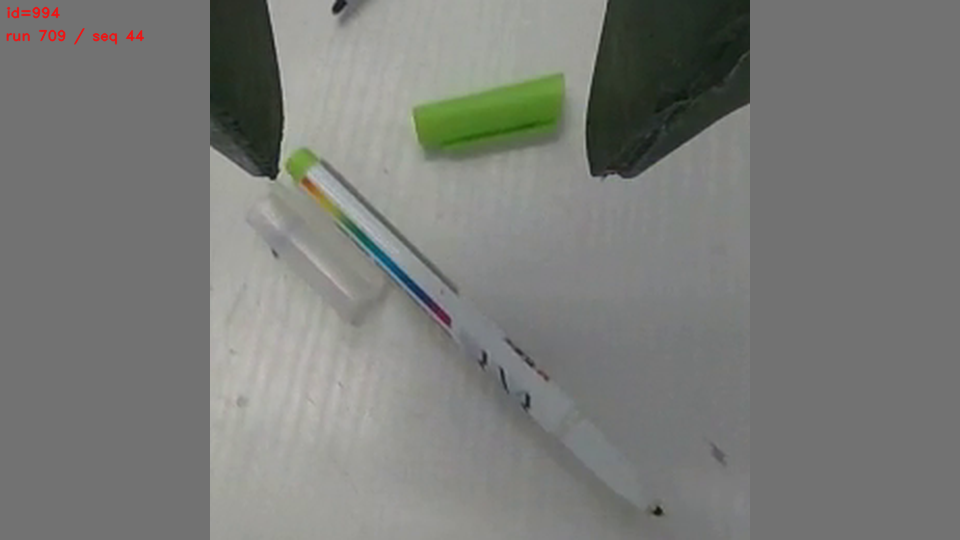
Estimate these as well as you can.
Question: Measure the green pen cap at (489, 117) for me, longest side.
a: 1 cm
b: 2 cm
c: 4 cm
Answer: c: 4 cm

